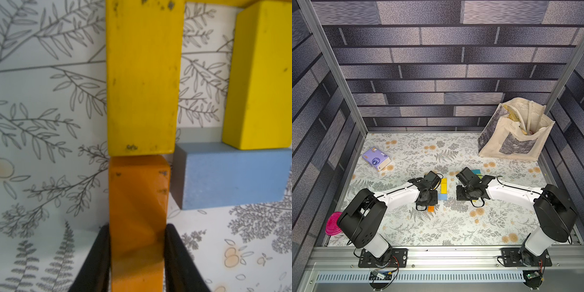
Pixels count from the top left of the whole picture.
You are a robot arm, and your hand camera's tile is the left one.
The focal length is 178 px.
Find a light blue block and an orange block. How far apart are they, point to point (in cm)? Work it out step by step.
Light blue block: pixel (232, 178), depth ≈ 8.7 cm
Orange block: pixel (137, 194), depth ≈ 7.8 cm
Difference across the image ≈ 4.7 cm
Depth difference = 8.7 - 7.8 = 0.9 cm
Distance = √(difference across the image² + depth difference²) = √(4.7² + 0.9²) = 4.8 cm
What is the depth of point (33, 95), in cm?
7.7
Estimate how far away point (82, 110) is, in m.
0.082
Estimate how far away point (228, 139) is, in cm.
9.3
